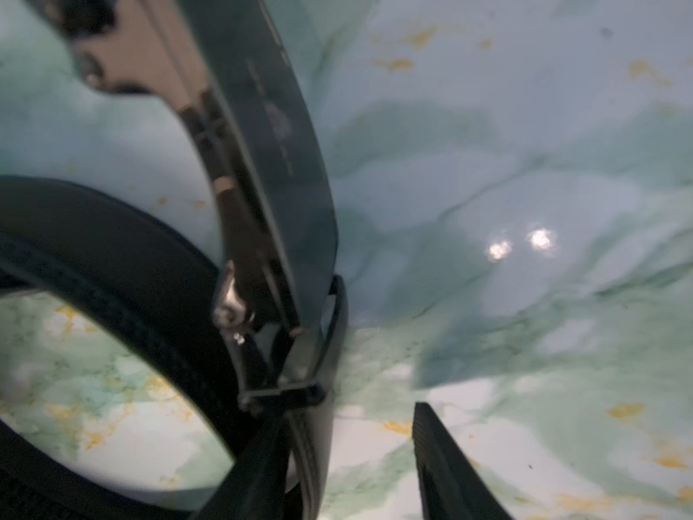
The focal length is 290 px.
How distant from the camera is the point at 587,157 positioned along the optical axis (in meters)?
0.068

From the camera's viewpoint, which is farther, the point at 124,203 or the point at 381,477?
the point at 381,477

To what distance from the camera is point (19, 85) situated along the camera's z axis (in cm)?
8.0

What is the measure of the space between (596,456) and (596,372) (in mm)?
38

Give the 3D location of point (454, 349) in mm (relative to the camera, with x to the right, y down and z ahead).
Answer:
(36, 27, 96)

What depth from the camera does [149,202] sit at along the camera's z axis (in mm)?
89

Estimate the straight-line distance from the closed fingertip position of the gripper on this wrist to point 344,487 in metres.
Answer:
0.066

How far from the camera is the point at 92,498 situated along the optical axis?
17.0 cm

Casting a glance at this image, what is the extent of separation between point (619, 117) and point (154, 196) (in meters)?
0.122

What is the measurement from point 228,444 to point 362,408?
0.050m

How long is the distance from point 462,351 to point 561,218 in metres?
0.047

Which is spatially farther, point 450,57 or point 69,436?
point 69,436

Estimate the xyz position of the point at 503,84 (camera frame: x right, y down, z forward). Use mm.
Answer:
(35, -37, 65)

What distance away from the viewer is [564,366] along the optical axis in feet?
0.306

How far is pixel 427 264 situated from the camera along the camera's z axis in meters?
0.085

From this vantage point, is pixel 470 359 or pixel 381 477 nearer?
pixel 470 359

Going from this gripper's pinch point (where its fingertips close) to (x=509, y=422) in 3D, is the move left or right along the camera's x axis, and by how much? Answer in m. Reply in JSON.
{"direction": "right", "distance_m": 0.059}

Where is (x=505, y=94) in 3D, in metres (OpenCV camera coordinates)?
(0.036, -0.035, 0.065)

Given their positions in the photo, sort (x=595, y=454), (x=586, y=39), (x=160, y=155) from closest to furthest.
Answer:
(x=586, y=39) < (x=160, y=155) < (x=595, y=454)

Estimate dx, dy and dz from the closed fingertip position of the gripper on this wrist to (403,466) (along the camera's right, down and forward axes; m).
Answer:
(0.025, 0.033, 0.030)

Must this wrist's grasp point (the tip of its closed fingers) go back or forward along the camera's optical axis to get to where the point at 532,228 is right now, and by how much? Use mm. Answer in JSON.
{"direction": "back", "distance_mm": 19}

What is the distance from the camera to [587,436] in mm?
104

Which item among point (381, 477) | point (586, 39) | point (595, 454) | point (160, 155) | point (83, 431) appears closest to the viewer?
point (586, 39)

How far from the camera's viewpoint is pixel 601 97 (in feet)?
0.207

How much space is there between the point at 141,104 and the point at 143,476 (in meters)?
0.183

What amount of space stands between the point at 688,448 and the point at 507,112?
0.125 m

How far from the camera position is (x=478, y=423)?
0.356 ft
